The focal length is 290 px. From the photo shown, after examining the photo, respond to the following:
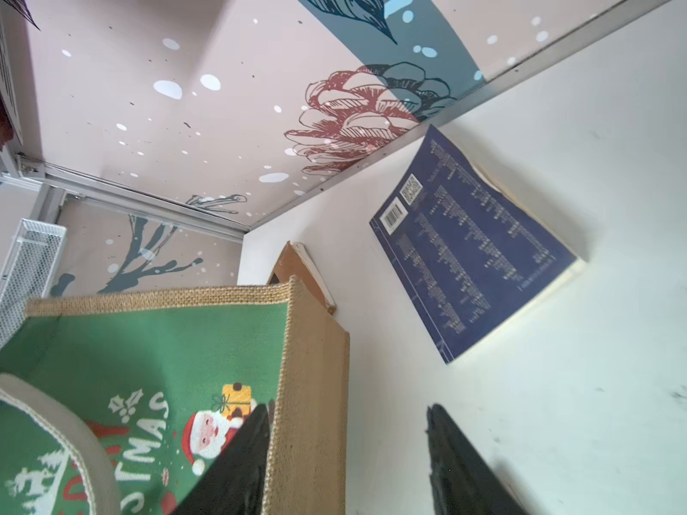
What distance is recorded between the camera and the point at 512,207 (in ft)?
0.73

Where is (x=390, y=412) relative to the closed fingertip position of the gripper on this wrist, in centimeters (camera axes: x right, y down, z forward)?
(4.7, 10.0, 20.5)

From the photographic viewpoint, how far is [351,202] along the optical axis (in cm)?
42.3

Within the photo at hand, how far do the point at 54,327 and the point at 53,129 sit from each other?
0.39 meters

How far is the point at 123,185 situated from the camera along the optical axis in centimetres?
60.1

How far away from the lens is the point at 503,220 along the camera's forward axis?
0.753 ft

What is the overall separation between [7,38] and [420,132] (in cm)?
47.3

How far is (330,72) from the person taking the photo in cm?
32.9

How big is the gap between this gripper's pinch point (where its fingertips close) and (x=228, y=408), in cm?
13.6

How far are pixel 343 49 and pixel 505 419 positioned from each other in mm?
354

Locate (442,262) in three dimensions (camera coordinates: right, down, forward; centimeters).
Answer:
(9.5, 0.5, 27.7)

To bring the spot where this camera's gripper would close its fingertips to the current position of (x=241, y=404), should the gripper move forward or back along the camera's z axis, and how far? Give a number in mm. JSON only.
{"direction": "forward", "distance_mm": 99}

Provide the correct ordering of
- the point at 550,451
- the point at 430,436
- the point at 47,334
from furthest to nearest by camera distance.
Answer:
the point at 47,334 > the point at 550,451 > the point at 430,436

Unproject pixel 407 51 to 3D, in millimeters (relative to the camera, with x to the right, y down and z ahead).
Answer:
(68, -201, 298)

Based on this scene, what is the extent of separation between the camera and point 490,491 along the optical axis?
6.2cm

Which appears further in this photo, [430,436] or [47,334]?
[47,334]

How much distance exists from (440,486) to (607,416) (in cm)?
17.2

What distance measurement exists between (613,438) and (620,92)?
8.66 inches

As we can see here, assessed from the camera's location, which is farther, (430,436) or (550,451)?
(550,451)

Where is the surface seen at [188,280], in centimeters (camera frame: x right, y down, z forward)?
(-36.6, 5.0, 69.2)

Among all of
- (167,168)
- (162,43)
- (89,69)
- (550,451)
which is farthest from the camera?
(167,168)

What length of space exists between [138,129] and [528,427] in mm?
590

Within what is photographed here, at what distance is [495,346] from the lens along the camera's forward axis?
23.6cm

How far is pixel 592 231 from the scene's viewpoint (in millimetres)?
201

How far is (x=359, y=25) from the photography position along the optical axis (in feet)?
0.92

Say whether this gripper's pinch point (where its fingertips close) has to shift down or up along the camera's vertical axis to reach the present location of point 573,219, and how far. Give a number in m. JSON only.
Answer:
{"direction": "up", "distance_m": 0.076}

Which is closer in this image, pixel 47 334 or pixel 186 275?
pixel 47 334
